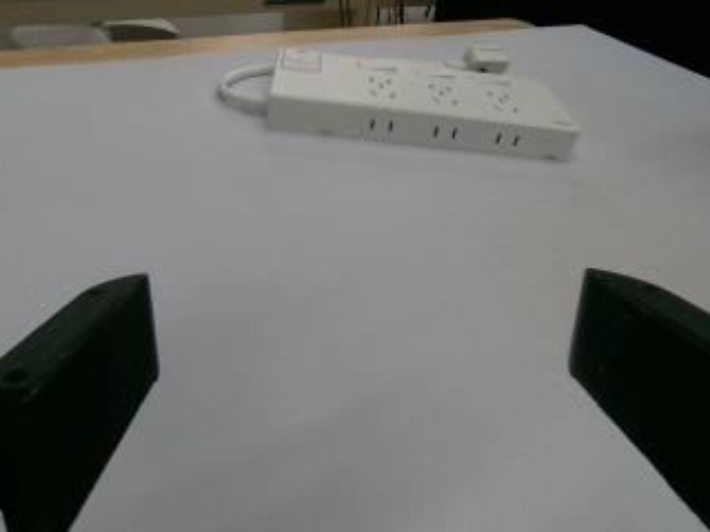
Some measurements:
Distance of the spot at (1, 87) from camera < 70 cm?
yes
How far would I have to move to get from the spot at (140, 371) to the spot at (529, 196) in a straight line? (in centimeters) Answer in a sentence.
A string stretched from the spot at (140, 371) to the spot at (529, 196) would measure 27.7 cm.
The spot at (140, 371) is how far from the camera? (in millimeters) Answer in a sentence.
The camera is separated from the spot at (140, 371) by 89 mm.
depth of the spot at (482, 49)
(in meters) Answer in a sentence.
In this image, the depth of the spot at (482, 49) is roughly 0.403 m.
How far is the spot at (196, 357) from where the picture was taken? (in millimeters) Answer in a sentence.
In camera coordinates, the spot at (196, 357) has a depth of 185 mm.
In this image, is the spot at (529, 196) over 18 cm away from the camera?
yes
